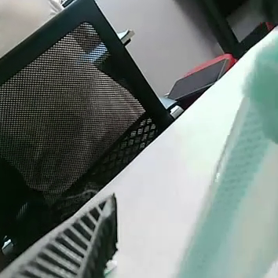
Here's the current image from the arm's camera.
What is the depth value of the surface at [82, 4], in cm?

66.4 centimeters.

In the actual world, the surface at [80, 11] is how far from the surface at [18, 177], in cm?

37.5 centimeters.

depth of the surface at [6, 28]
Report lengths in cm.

74.9 centimeters.

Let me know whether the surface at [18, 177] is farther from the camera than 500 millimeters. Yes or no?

Yes.

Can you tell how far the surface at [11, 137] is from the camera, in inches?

28.7 inches.

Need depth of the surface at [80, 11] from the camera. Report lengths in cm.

66.8 centimeters.

